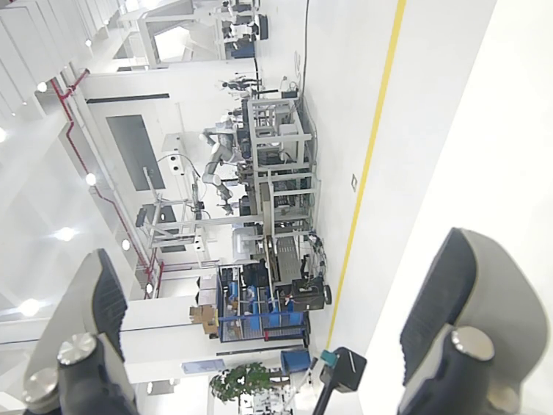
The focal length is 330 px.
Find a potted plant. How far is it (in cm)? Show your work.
Pixel: (249, 377)
Endpoints: (211, 390), (269, 371)
Span in pixels = sqrt((269 - 211)^2 + (390 - 371)^2) = 61 px
Actual span ≈ 113.2 cm
Distance from the camera = focal length * actual span / span in pixels = 330 * 113.2 / 61 = 612.4 cm
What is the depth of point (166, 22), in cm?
573.8
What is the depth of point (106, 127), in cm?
620.2
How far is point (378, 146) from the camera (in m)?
2.306
